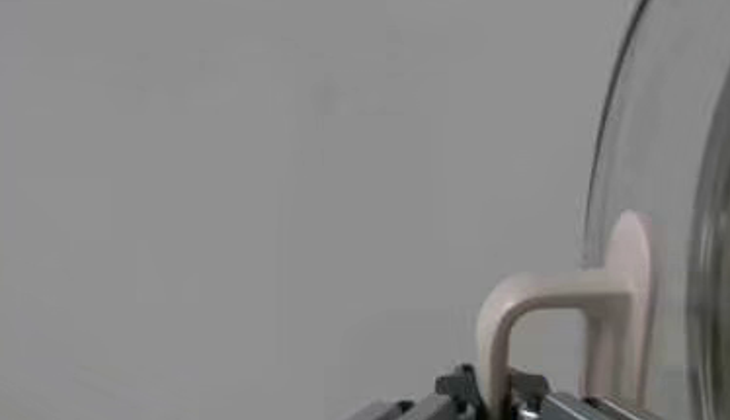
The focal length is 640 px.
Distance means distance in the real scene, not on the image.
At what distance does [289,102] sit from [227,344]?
20.5 cm

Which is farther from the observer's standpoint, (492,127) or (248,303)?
(248,303)

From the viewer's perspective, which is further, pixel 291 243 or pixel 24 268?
pixel 24 268

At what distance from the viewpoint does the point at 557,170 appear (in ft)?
1.610

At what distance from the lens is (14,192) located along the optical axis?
0.571 meters

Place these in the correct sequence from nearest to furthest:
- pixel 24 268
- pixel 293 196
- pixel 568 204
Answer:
pixel 568 204 → pixel 293 196 → pixel 24 268

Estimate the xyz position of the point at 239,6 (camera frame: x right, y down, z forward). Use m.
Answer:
(-0.096, -0.158, 0.525)

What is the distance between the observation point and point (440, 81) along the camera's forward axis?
1.641 ft

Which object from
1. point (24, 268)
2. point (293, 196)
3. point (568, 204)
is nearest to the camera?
point (568, 204)

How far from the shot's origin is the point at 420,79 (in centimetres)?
50.3

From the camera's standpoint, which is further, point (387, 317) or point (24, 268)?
point (24, 268)

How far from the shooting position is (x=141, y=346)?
562 millimetres

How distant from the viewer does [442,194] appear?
0.507 m

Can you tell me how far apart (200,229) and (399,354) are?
0.191 m

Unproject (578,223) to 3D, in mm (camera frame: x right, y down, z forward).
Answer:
(170, 11, 492)

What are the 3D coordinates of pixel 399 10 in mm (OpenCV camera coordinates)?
(28, -153, 500)

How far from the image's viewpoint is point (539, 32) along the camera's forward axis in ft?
1.586

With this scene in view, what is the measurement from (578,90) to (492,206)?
0.111 meters

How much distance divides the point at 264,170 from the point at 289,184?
0.076 feet

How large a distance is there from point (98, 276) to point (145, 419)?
0.126m

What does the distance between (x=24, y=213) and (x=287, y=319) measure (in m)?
0.236

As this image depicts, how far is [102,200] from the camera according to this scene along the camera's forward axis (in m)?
0.558

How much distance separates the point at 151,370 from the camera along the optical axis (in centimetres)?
56.2
